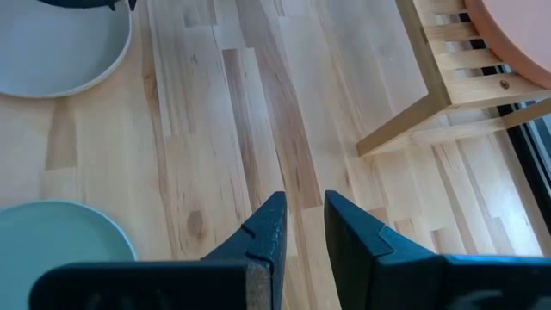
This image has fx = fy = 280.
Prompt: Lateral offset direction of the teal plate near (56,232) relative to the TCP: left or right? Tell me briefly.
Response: Left, as far as I can tell.

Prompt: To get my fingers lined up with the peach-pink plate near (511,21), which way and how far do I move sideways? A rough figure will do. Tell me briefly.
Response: About 18cm right.

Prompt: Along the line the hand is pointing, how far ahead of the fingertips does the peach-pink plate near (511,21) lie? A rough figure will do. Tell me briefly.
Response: Approximately 16cm.

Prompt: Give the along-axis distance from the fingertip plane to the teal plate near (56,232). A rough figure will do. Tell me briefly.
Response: Around 15cm to go.

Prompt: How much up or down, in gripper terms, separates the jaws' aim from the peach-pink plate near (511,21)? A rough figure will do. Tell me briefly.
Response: 8cm up in the wrist view.

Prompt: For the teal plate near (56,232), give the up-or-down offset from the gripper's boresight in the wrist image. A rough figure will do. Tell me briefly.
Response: You need 12cm down.

